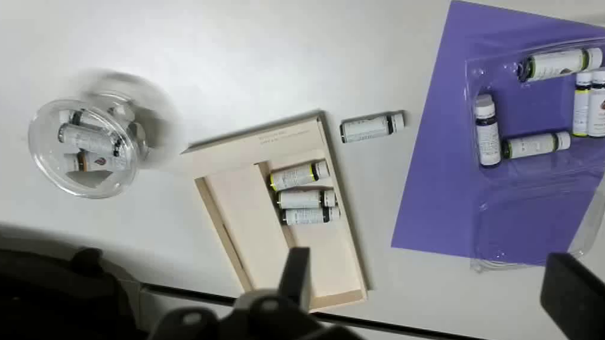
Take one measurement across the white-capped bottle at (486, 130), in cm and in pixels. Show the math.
Real size ≈ 8.7 cm
Edge pixels: (483, 94), (491, 167)
Size in the image = √((491 - 483)² + (167 - 94)²) = 73 px
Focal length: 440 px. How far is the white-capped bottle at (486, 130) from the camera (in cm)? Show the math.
Distance = focal length · real size / size in the image = 440 · 8.7 / 73 = 52.4 cm
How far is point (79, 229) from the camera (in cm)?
63.2
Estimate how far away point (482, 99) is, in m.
0.507
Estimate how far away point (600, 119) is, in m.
0.511
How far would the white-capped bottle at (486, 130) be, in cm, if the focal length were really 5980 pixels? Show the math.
Distance = focal length · real size / size in the image = 5980 · 8.7 / 73 = 712.7 cm
